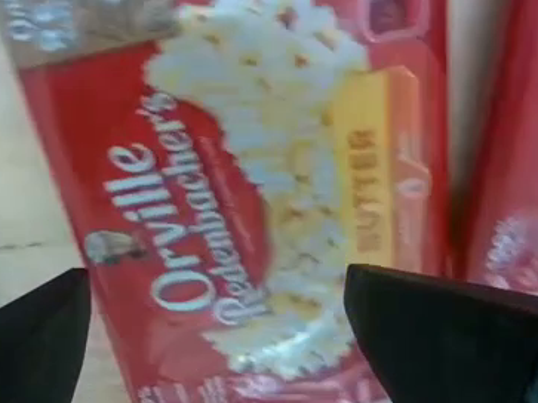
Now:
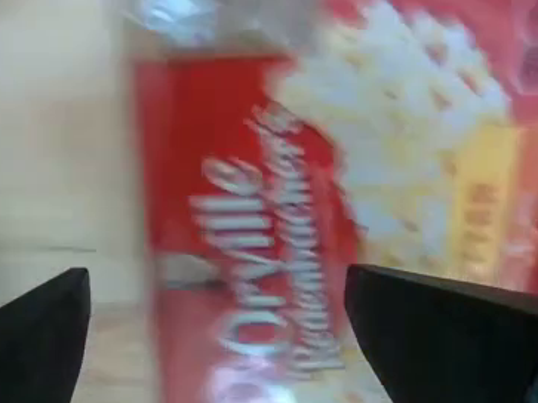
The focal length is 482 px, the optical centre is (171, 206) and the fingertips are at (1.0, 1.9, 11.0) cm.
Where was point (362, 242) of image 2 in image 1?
[260, 199]
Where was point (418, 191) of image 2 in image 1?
[300, 146]
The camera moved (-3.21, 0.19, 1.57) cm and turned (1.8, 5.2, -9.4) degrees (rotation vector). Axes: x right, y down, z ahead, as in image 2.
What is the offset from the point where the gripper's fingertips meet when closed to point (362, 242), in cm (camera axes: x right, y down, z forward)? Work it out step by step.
In image 1: (260, 199)
Lens distortion: small
Without the rotation = (260, 199) rotated by (-1.8, -5.2, 9.4) degrees = (214, 225)
Parallax in x = 214 - 362 = -148 px
Pixels from centre = 214 - 171 = 43 px
Depth = (focal length * move right - pixels from centre * move ahead) / parallax = (482 * (-3.21) - 43 * 1.57) / (-148) = (-1547.22 - 67.51) / (-148) = -1614.73 / (-148) = 10.9 cm
Right of the camera = (x - centre x) * depth / focal length = (362 - 171) * 10.9 / 482 = 4.3 cm
Down from the camera = (y - centre y) * depth / focal length = (242 - 206) * 10.9 / 482 = 0.8 cm
From the fingertips = (right, down, depth) - fingertips = (4.3, 0.8, 10.9) - (1.0, 1.9, 11.0) = (3.3, -1.1, -0.1) cm
If I closed now, would that point be between the fingertips? maybe
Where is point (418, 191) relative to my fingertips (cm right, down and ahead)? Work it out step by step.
In image 1: (300, 146)
Lens distortion: small
Without the rotation = (300, 146) rotated by (-1.8, -5.2, 9.4) degrees = (261, 180)
Parallax in x = 261 - 418 = -157 px
Pixels from centre = 261 - 171 = 90 px
Depth = (focal length * move right - pixels from centre * move ahead) / parallax = (482 * (-3.21) - 90 * 1.57) / (-157) = (-1547.22 - 141.3) / (-157) = -1688.52 / (-157) = 10.8 cm
Right of the camera = (x - centre x) * depth / focal length = (418 - 171) * 10.8 / 482 = 5.5 cm
Down from the camera = (y - centre y) * depth / focal length = (191 - 206) * 10.8 / 482 = -0.3 cm
From the fingertips = (right, down, depth) - fingertips = (5.5, -0.3, 10.8) - (1.0, 1.9, 11.0) = (4.5, -2.2, -0.2) cm
If I closed now, would that point be between the fingertips? no
